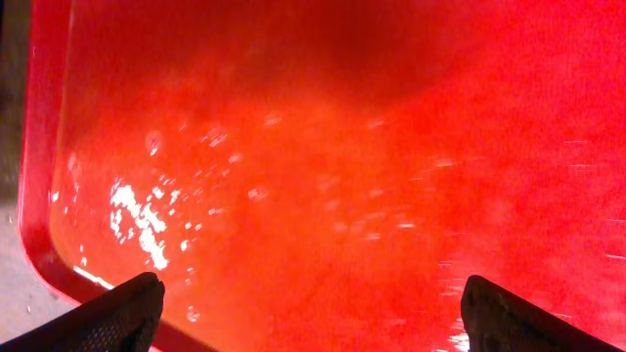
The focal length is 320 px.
For this image, determine the depth of the spot at pixel (498, 67).
A: 15 cm B: 7 cm
-> A: 15 cm
For this image, determine the depth of the spot at pixel (332, 299).
A: 13 cm B: 20 cm
-> B: 20 cm
For this image, determine the depth of the spot at pixel (486, 53).
A: 15 cm B: 32 cm C: 65 cm D: 7 cm
-> A: 15 cm
For this image, determine the depth of the spot at pixel (258, 234).
A: 35 cm B: 20 cm
-> B: 20 cm
